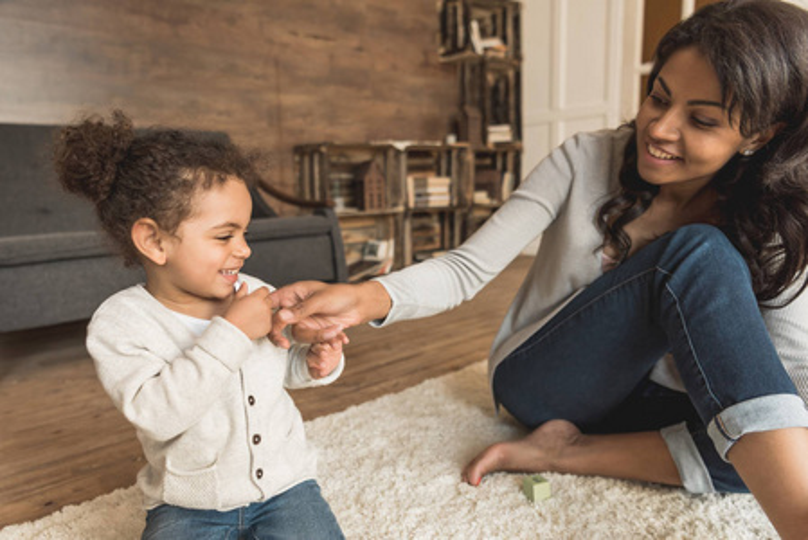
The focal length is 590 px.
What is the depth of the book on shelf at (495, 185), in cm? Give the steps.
Edge pixels: (474, 185), (515, 185)
Physical span ≈ 31.2 cm
Span in the image = 515 - 474 = 41 px
Distance from the camera = focal length × physical span / span in the image = 590 × 31.2 / 41 = 449.0 cm
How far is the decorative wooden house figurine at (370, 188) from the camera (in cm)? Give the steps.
Edge pixels: (368, 160), (371, 211)
Physical span ≈ 32.0 cm
Span in the image = √((371 - 368)² + (211 - 160)²) = 51 px
Distance from the camera = focal length × physical span / span in the image = 590 × 32.0 / 51 = 370.2 cm
